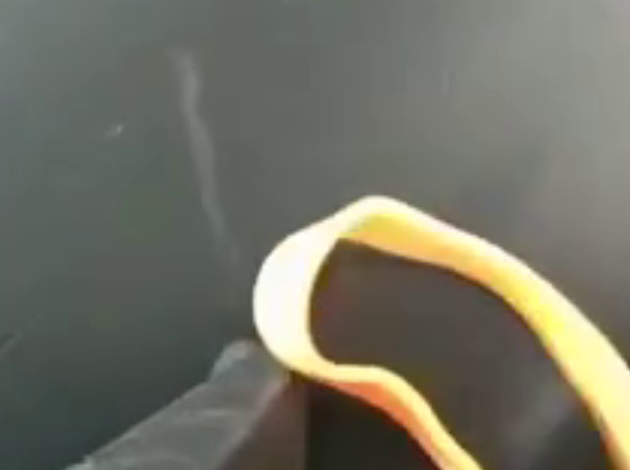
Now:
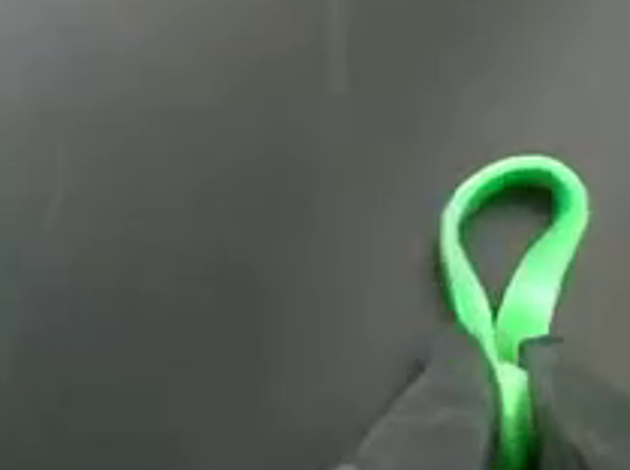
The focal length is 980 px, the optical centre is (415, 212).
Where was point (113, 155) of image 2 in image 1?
out of view
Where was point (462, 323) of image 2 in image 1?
moved
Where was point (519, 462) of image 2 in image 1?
on the gripper
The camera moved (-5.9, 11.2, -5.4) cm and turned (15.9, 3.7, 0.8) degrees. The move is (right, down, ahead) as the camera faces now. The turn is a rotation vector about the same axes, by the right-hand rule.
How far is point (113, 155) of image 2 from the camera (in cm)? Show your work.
Same point in image 1: out of view, so can't triangulate
Depth ≈ 11.1 cm
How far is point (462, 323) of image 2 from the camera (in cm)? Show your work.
Same point in image 1: it moved, so can't triangulate
Depth ≈ 10.8 cm
